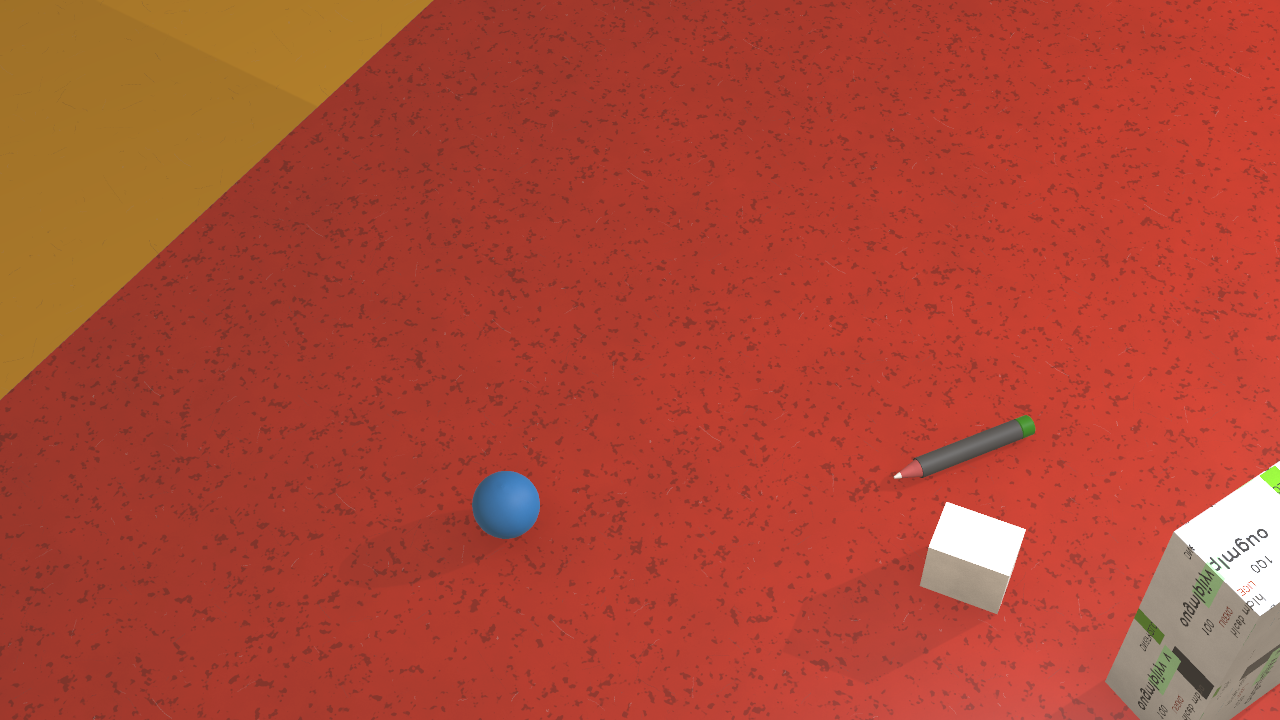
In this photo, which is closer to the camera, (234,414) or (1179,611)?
(1179,611)

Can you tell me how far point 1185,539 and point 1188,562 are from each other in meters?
0.014

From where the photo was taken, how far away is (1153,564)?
3.294 ft

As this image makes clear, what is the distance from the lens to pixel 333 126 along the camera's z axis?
1258mm

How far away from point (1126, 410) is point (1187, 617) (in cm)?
25.3

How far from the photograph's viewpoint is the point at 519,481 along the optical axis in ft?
3.300

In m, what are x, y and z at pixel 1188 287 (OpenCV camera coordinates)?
(0.388, -0.051, 1.138)

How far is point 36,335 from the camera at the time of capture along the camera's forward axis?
2017 mm

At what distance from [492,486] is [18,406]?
0.351 m

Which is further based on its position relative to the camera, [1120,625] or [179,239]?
[179,239]

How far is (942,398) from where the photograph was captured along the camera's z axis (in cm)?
108.5

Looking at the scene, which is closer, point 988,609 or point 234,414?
point 988,609

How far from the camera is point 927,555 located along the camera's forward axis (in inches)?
38.15

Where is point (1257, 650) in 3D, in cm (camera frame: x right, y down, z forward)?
(32.4, 15.3, 84.6)

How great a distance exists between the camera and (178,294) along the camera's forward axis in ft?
3.798

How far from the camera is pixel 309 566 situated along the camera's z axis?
1018mm

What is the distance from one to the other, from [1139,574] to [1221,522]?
18.6cm
